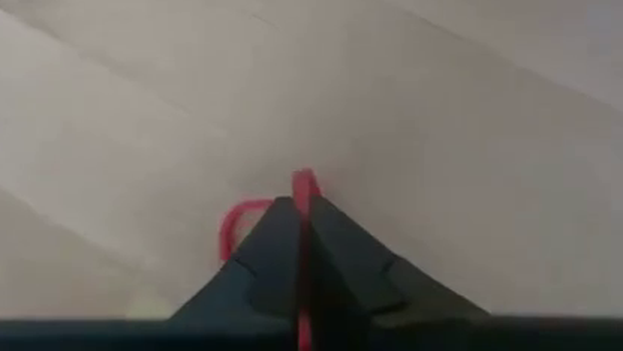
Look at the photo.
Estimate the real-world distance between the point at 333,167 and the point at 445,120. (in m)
0.029 m
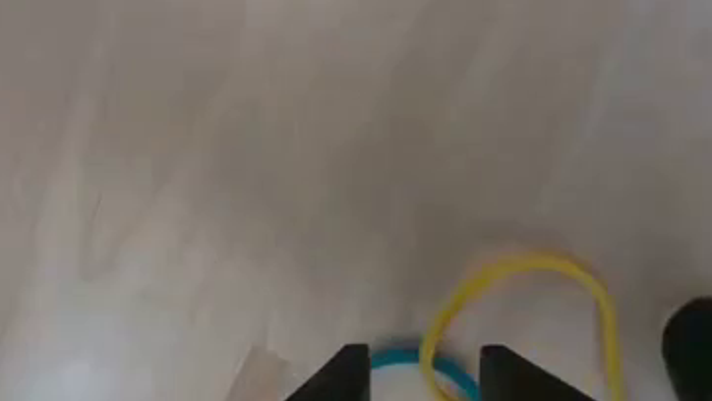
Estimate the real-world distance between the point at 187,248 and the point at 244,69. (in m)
0.035 m
